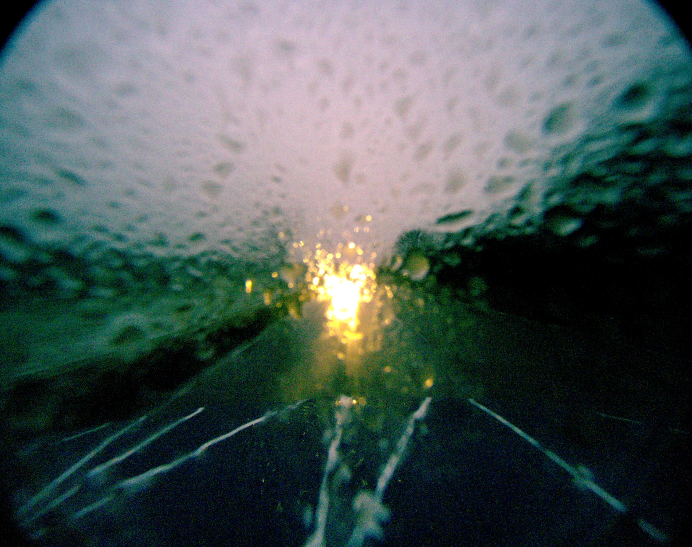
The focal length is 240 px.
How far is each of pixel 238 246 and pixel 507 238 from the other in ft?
62.0

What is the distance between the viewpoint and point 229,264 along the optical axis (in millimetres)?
7331

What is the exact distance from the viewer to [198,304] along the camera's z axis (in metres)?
37.7

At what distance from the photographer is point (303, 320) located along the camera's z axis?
890cm

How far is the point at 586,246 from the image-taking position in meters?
10.8

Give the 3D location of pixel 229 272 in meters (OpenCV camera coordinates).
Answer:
(-3.59, -0.13, 7.41)

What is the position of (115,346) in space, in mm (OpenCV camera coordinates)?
(-14750, 4486, 15472)

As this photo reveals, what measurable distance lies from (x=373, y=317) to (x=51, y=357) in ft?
60.6

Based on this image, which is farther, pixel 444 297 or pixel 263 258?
pixel 263 258

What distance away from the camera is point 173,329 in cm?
2029

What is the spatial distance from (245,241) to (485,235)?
61.6ft

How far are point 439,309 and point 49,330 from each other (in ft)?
104

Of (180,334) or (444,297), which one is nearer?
(444,297)

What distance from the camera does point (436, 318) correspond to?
29.1 ft

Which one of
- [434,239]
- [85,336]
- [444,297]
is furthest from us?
[434,239]

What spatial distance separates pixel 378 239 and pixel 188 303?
45.1 metres

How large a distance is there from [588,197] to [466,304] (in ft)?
22.0

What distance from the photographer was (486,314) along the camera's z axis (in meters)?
9.27

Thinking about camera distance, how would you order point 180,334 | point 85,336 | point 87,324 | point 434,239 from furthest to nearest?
point 434,239 > point 87,324 > point 85,336 > point 180,334

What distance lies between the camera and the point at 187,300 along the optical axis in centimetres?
4478

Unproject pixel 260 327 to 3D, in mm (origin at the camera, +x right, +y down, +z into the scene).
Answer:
(-2819, 1667, 7918)

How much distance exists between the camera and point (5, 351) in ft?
49.0

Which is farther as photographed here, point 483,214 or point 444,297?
point 483,214
